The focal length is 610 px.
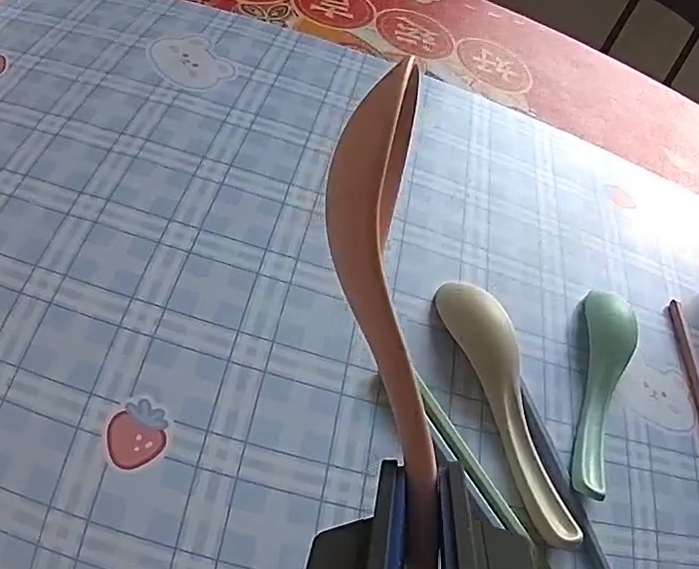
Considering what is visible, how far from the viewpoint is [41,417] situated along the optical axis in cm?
22.0

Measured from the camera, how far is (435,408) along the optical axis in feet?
0.873

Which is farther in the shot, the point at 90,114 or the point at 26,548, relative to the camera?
the point at 90,114

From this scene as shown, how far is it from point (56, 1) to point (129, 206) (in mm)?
228

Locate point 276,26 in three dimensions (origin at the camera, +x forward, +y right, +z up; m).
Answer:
(0.435, -0.059, 0.194)

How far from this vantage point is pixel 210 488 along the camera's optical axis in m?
0.224

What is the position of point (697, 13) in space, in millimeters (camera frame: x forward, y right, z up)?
(1060, 717, 592)

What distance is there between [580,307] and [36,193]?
0.307 m

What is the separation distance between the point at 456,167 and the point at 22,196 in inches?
10.26

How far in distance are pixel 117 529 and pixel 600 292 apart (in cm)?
28.2

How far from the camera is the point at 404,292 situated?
31.1 cm

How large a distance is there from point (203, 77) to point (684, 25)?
1.219 meters

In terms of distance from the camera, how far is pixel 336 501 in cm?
23.5

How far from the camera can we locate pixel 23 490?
0.658ft

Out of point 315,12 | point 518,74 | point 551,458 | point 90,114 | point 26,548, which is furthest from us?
point 518,74

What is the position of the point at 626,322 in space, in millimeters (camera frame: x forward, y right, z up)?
(322, 156, -20)

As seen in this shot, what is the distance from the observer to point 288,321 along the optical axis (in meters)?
0.281

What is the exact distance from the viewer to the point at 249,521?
0.723 ft

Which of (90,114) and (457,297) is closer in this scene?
(457,297)

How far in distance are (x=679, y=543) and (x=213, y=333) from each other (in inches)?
9.92

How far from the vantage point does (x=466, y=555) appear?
0.089 m

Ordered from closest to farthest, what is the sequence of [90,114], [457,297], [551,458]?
[551,458] → [457,297] → [90,114]

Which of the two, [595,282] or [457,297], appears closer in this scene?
[457,297]
